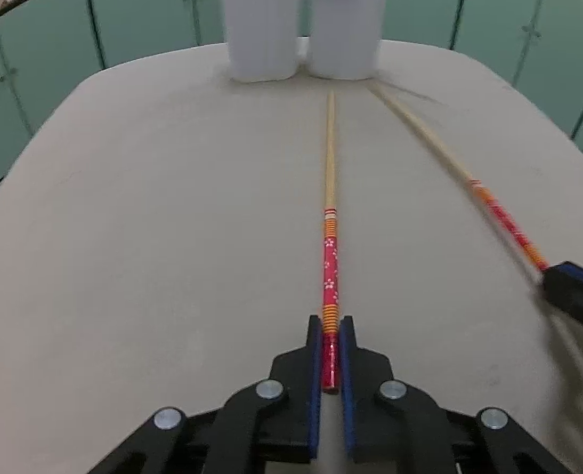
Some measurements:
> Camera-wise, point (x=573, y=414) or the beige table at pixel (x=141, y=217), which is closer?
point (x=573, y=414)
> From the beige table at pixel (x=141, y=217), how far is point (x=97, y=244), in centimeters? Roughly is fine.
3
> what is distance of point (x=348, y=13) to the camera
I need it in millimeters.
233
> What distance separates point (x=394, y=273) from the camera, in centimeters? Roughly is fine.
14
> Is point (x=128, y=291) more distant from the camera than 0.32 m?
No
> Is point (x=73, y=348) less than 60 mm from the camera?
No
